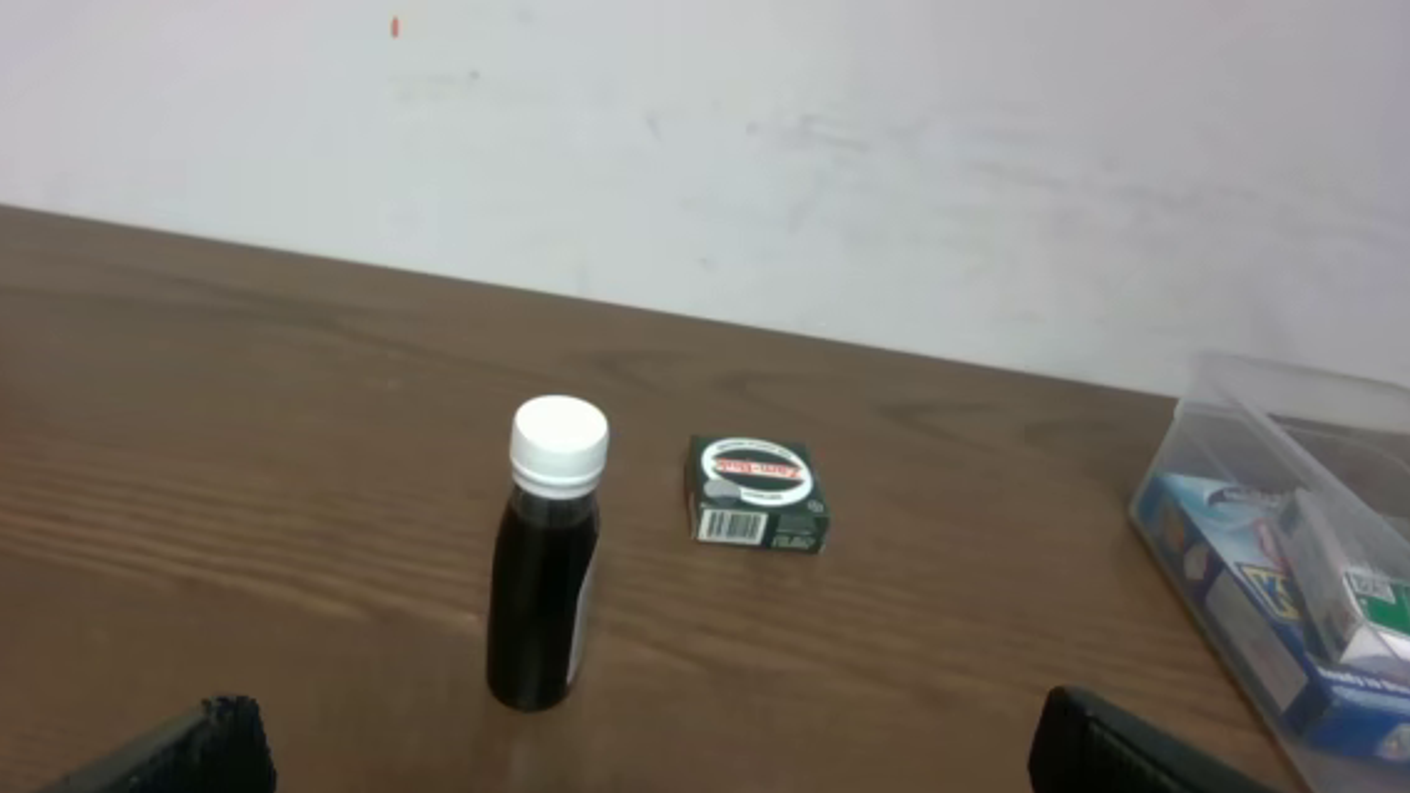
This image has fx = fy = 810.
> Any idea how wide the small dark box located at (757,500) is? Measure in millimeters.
65 mm
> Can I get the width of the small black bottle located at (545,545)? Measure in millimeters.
32 mm
